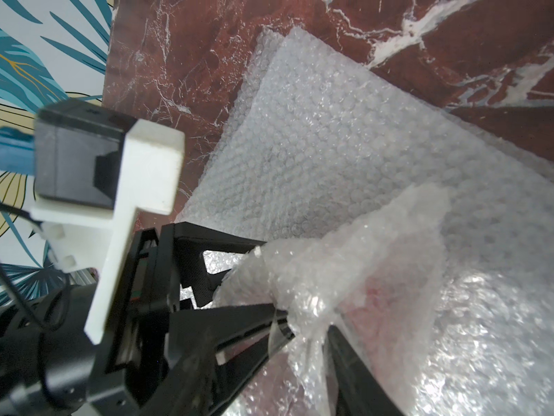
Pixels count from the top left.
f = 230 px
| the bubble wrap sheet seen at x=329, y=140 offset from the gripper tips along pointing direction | 13.7 cm |
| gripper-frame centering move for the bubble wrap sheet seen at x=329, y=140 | 5.1 cm to the right, then 4.5 cm up |
